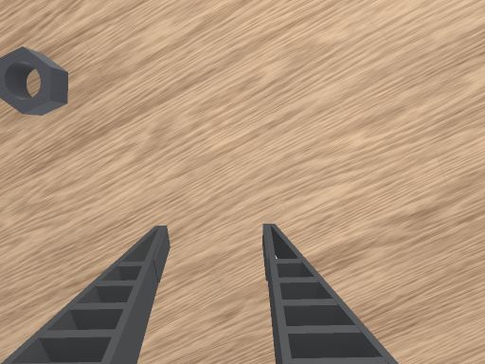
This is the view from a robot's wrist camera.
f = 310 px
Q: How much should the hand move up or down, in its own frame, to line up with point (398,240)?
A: 8.4 centimetres down
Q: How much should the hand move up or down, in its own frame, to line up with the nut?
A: 2.9 centimetres up
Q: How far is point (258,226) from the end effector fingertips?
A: Approximately 13.5 centimetres
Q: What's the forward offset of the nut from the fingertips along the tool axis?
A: Approximately 14.6 centimetres
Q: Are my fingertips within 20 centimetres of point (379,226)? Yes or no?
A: Yes
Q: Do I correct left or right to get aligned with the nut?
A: Left
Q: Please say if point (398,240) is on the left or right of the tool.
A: Right
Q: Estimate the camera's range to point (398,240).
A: Approximately 23.8 centimetres
